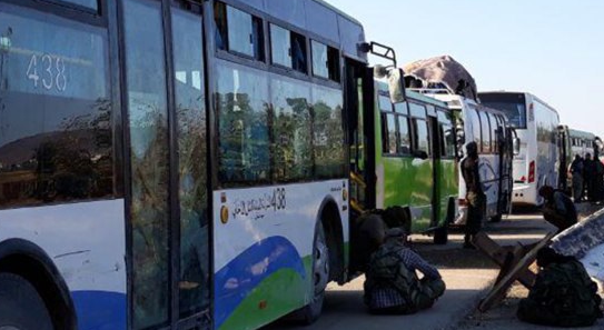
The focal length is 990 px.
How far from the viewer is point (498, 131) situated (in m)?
28.5

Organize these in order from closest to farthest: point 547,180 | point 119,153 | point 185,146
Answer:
point 119,153
point 185,146
point 547,180

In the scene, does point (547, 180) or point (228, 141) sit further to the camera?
point (547, 180)

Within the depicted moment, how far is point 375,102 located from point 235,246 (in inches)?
261

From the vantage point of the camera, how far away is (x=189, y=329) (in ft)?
23.0

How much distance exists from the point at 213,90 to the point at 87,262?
7.98 ft

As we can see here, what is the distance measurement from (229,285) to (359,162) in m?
6.59

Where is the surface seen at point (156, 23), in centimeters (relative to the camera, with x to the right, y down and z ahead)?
(-99, -96, 667)

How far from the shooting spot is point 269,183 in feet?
28.8

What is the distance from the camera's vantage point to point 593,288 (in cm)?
1060

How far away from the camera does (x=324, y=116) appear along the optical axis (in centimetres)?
1072

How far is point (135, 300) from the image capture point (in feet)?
20.2

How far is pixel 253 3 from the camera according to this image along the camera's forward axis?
8716 millimetres

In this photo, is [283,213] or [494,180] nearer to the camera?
[283,213]

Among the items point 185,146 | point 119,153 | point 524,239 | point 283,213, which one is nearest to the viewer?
point 119,153

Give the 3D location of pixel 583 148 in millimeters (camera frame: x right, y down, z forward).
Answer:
(17752, -1057, 63052)

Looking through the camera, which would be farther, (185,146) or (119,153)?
(185,146)

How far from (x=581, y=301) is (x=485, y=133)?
16539 millimetres

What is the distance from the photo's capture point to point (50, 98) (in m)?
5.21

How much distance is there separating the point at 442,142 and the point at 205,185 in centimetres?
1439

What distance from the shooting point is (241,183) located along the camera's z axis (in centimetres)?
807

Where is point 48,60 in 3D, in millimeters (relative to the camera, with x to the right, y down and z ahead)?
(-1353, -558, 5223)

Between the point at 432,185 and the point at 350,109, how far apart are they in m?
8.21
